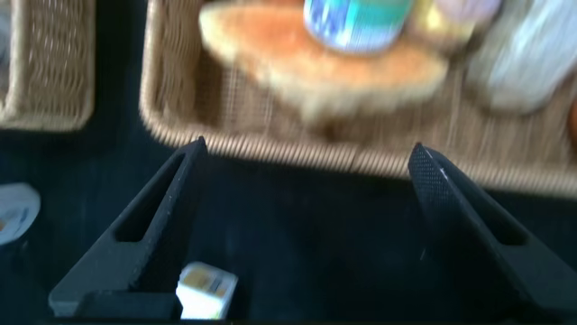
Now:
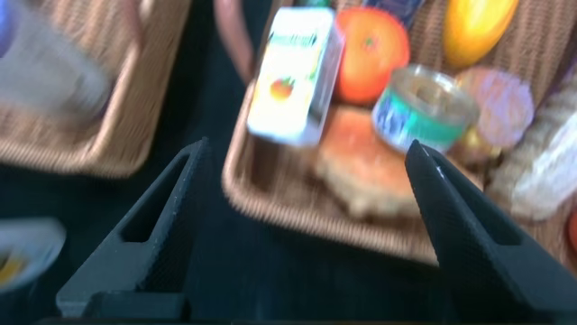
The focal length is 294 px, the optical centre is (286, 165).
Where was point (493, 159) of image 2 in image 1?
[465, 41]
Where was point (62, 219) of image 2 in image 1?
[32, 182]
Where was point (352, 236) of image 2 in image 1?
[287, 154]
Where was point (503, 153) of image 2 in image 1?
[477, 30]
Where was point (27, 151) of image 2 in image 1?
out of view
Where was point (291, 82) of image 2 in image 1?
out of view
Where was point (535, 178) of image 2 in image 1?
[516, 56]
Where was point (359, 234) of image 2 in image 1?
[294, 151]
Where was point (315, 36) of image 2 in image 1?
out of view
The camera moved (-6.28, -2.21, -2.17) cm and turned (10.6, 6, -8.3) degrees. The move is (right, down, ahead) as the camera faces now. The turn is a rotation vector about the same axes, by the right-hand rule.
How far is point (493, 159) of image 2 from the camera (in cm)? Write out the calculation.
In image 1: (465, 41)
Lens distortion: small
Without the rotation = (465, 41) rotated by (-10.6, -6, 8.3) degrees = (428, 128)
Parallax in x = 428 - 493 = -65 px
Pixels from centre = 428 - 286 = 142 px
Depth = (focal length * move right - pixels from centre * move ahead) / parallax = (294 * (-6.28) - 142 * (-2.17)) / (-65) = (-1846.32 - (-308.14)) / (-65) = -1538.18 / (-65) = 23.7 cm
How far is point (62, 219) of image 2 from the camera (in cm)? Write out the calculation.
In image 1: (32, 182)
Lens distortion: small
Without the rotation = (32, 182) rotated by (-10.6, -6, 8.3) degrees = (-37, 198)
Parallax in x = -37 - 62 = -99 px
Pixels from centre = -37 - 286 = -323 px
Depth = (focal length * move right - pixels from centre * move ahead) / parallax = (294 * (-6.28) - (-323) * (-2.17)) / (-99) = (-1846.32 - 700.91) / (-99) = -2547.23 / (-99) = 25.7 cm
